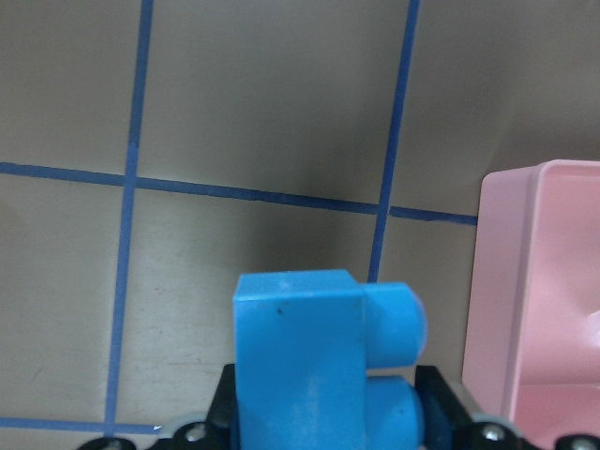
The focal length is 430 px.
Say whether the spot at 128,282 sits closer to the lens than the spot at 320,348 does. no
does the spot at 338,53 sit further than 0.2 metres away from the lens yes
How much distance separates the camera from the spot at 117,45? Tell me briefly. Its depth is about 0.382 metres.
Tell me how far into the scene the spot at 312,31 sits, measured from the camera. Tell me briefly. Close to 0.397 metres.
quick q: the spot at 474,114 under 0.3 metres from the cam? no
